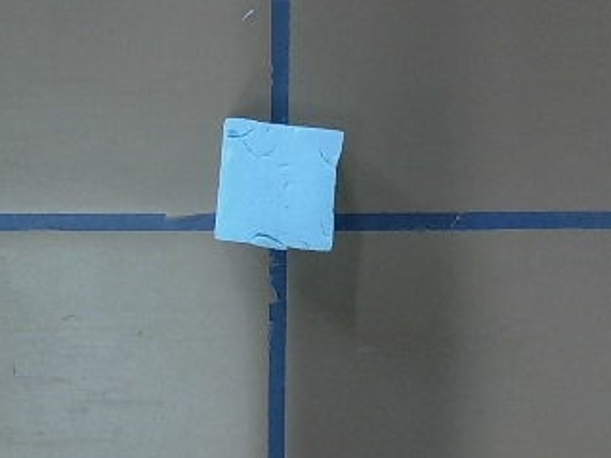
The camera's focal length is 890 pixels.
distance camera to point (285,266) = 50.3 cm
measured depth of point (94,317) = 49.7 cm
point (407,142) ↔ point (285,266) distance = 9.7 cm
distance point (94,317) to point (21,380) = 5.6 cm
